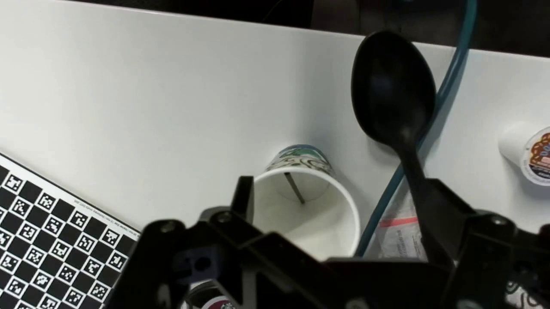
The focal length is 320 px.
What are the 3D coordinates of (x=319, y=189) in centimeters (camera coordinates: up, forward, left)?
(-3.3, 31.3, -4.1)

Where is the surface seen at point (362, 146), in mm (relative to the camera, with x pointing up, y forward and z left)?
(9, 304, -82)

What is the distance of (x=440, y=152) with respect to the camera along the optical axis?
0.976 ft

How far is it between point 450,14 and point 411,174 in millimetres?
980

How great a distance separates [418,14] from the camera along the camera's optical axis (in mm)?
1025

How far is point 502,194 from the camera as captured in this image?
0.994 ft

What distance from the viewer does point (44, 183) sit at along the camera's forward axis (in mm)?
350

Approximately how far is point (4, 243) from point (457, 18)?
4.041 ft

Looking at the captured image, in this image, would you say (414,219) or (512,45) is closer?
(414,219)

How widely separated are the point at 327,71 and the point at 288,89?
1.52 inches

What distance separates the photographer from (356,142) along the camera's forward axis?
0.994 feet

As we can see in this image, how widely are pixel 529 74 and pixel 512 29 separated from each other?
97.5 cm

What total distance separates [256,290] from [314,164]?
137 mm

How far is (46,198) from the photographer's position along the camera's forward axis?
0.350 m

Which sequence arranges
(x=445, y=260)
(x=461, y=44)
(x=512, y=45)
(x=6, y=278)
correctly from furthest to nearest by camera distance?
(x=512, y=45) > (x=6, y=278) > (x=445, y=260) > (x=461, y=44)

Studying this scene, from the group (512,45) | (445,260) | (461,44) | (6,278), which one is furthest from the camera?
(512,45)

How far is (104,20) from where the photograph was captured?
0.296 m

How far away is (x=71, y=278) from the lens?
1.163 feet

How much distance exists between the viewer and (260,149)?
0.316 metres

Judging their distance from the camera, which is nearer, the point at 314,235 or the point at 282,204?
the point at 314,235

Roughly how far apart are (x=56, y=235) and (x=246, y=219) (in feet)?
1.092

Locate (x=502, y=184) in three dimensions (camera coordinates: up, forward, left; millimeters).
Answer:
(-27, 300, -213)
